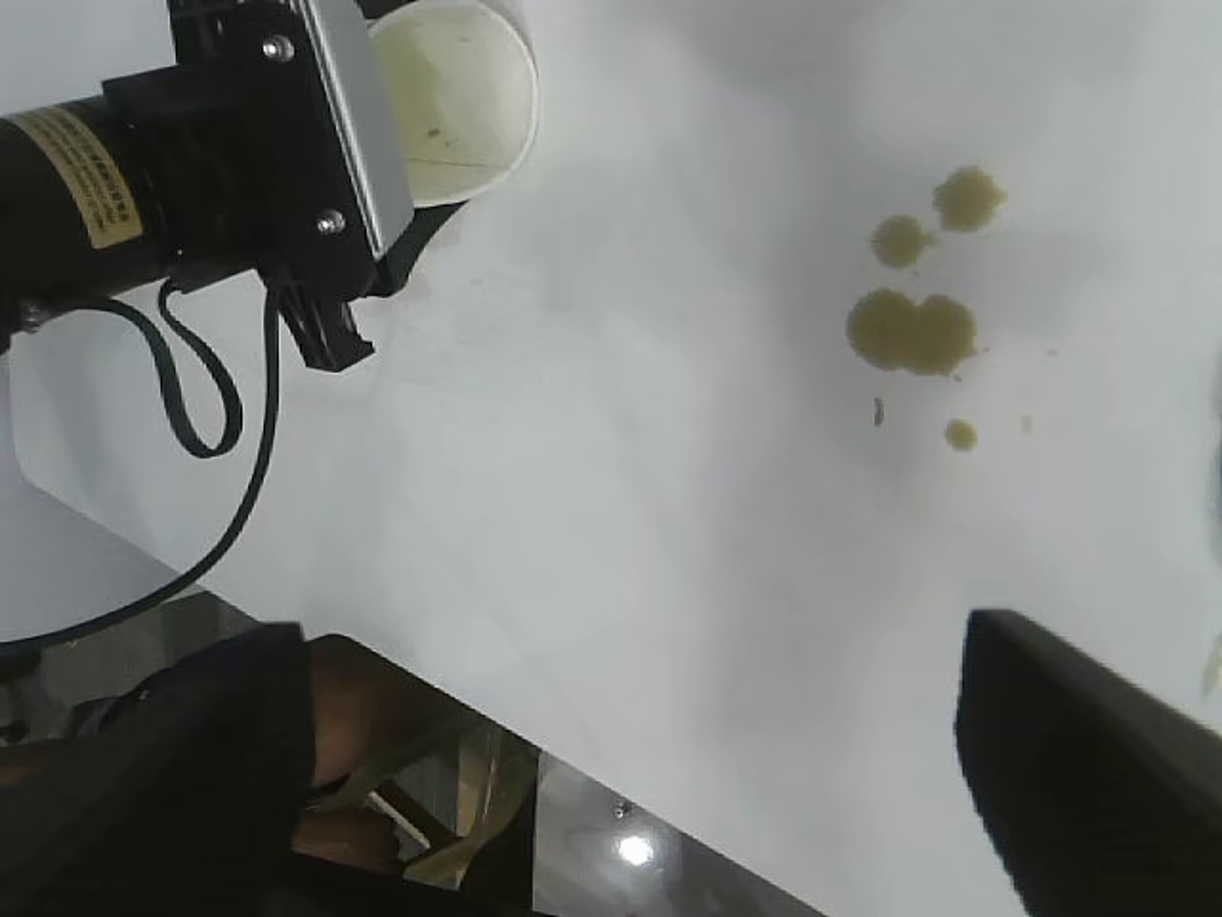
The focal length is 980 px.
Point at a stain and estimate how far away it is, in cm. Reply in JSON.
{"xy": [969, 199], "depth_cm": 30.4}
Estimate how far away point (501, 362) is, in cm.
42.7
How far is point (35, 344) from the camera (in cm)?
66.3
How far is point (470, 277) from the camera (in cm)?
43.1
